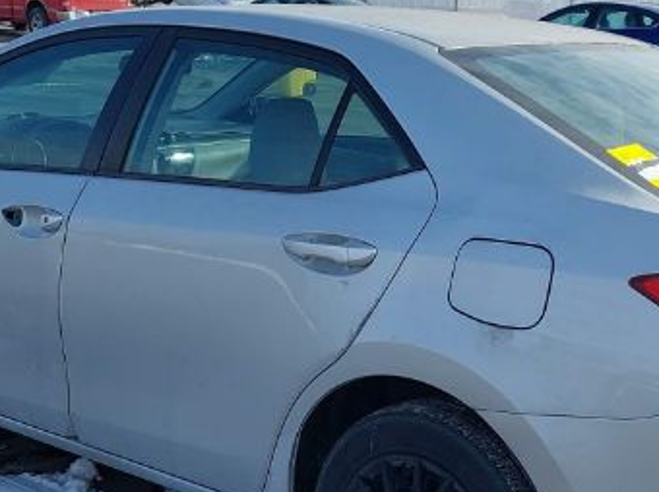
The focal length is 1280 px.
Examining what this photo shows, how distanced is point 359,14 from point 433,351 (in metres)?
1.27

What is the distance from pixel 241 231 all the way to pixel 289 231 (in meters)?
0.16

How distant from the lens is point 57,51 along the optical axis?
13.2 ft

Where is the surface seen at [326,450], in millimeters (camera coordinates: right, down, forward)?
(-7, 522, 3244)

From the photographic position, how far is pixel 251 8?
12.0 feet

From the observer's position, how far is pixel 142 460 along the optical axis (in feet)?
11.9

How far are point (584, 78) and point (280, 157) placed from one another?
0.85m

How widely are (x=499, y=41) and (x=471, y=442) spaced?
1237 mm

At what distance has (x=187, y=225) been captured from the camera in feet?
11.1

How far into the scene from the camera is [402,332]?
114 inches

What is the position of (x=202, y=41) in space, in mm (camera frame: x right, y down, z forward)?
(-361, -583, 3676)

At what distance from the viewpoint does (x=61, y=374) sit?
3766 millimetres

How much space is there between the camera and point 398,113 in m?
3.14

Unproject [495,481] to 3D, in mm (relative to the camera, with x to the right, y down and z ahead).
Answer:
(362, 515, 2765)

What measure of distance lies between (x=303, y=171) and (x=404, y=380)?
24.7 inches

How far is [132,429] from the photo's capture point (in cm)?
359

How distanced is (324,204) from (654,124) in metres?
0.87

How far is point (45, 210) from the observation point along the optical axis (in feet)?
12.4
